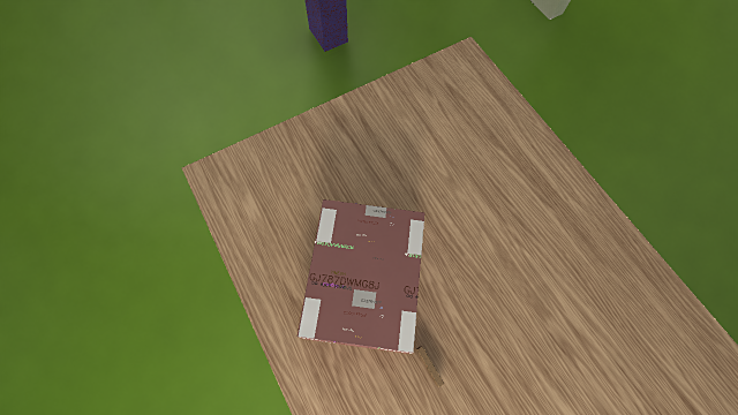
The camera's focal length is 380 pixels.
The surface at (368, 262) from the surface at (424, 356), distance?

About 7.6 inches.

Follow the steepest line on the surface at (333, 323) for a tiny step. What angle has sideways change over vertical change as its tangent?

About 90°.

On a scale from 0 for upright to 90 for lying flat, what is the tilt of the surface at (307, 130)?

About 90°.

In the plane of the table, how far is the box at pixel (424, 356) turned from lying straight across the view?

About 60°.

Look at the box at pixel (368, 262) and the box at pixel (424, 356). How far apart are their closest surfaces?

About 0.6 inches.

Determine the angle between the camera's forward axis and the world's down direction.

About 21°.

